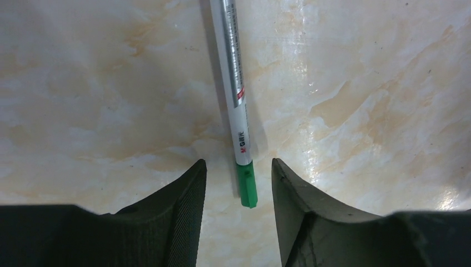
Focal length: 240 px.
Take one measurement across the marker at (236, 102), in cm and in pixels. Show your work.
True span ≈ 1.0 cm
Endpoints: (227, 104), (245, 102)
Span in the image = √((245 - 227)² + (104 - 102)²) = 18 px
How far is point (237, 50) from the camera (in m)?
0.115
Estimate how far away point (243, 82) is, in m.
0.126
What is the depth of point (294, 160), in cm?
17.4
